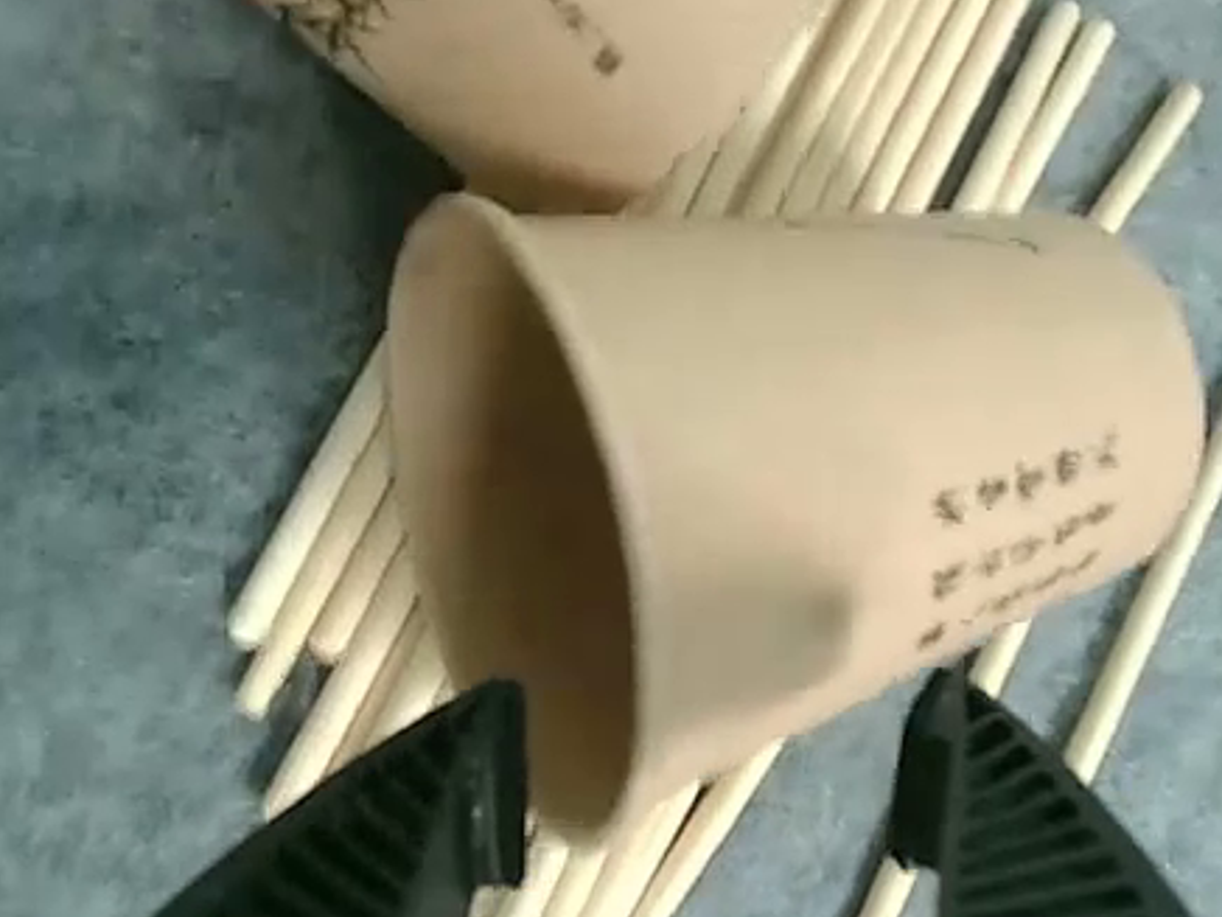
Question: Report the longest visible dimension of the tan paper cup near <730, 472>.
Answer: 10.5 centimetres

Question: Do you know how wide the tan paper cup near <730, 472> is?
Answer: 6.0 centimetres

Question: I want to know how far the tan paper cup near <730, 472> is from the camera.
Answer: 12.4 centimetres

